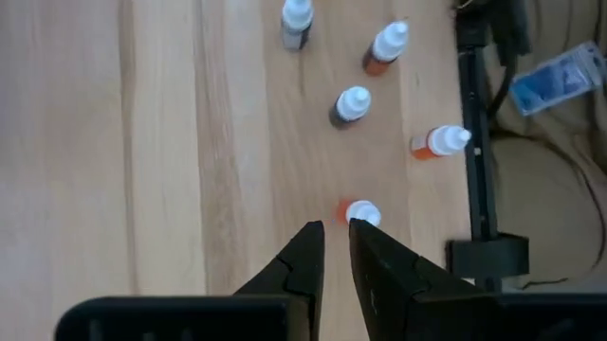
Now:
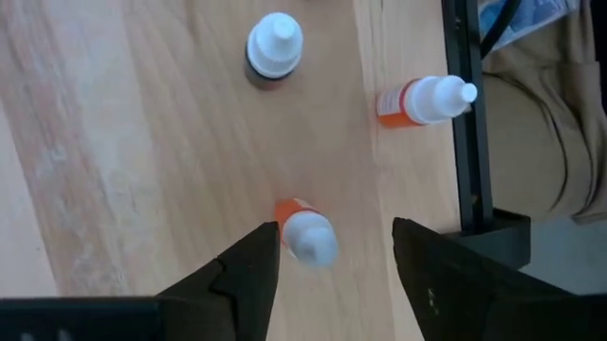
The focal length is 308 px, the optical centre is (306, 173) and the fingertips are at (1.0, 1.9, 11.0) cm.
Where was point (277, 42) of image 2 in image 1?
[357, 101]
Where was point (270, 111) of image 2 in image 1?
[344, 143]
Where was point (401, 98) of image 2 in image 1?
[426, 139]
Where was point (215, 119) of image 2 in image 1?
[309, 146]
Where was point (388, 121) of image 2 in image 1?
[418, 154]
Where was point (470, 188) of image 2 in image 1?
[479, 210]
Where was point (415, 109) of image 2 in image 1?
[434, 145]
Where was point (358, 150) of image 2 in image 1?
[397, 172]
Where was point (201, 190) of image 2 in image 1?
[296, 196]
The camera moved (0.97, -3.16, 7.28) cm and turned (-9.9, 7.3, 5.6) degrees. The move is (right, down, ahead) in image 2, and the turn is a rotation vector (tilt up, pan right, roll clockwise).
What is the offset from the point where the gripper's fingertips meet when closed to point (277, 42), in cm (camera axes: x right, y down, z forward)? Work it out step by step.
Same point in image 1: (357, 101)
Lens distortion: small
With the camera's turn undone = (357, 101) rotated by (9.9, -7.3, -5.6) degrees = (309, 40)
Parallax in x = 309 - 277 = 32 px
Pixels from centre = 309 - 306 = 3 px
Depth = (focal length * move right - pixels from centre * move ahead) / parallax = (308 * 0.97 - 3 * 7.28) / 32 = (298.76 - 21.84) / 32 = 276.92 / 32 = 8.7 cm
Right of the camera = (x - centre x) * depth / focal length = (277 - 306) * 8.7 / 308 = -0.8 cm
Down from the camera = (y - centre y) * depth / focal length = (42 - 173) * 8.7 / 308 = -3.7 cm
From the fingertips = (right, down, depth) - fingertips = (-0.8, -3.7, 8.7) - (1.0, 1.9, 11.0) = (-1.8, -5.6, -2.3) cm
Between the fingers? no
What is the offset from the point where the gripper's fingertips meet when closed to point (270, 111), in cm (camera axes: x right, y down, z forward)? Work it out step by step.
Same point in image 1: (344, 143)
Lens distortion: small
With the camera's turn undone = (344, 143) rotated by (9.9, -7.3, -5.6) degrees = (299, 86)
Parallax in x = 299 - 270 = 29 px
Pixels from centre = 299 - 306 = -7 px
Depth = (focal length * move right - pixels from centre * move ahead) / parallax = (308 * 0.97 - (-7) * 7.28) / 29 = (298.76 - (-50.96)) / 29 = 349.72 / 29 = 12.1 cm
Right of the camera = (x - centre x) * depth / focal length = (270 - 306) * 12.1 / 308 = -1.4 cm
Down from the camera = (y - centre y) * depth / focal length = (111 - 173) * 12.1 / 308 = -2.4 cm
From the fingertips = (right, down, depth) - fingertips = (-1.4, -2.4, 12.1) - (1.0, 1.9, 11.0) = (-2.4, -4.3, 1.1) cm
Between the fingers? no
